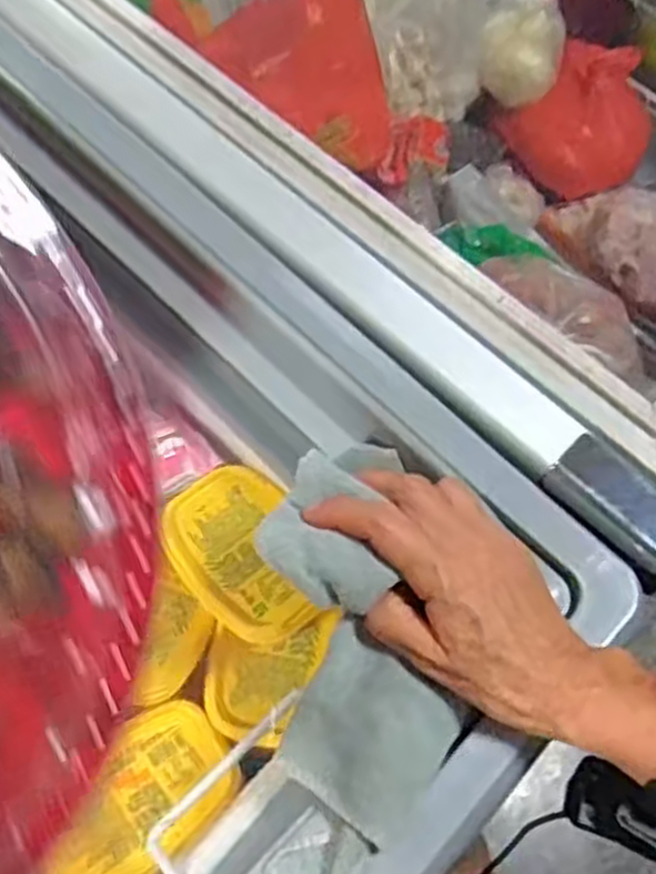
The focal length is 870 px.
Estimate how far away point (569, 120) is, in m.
0.985
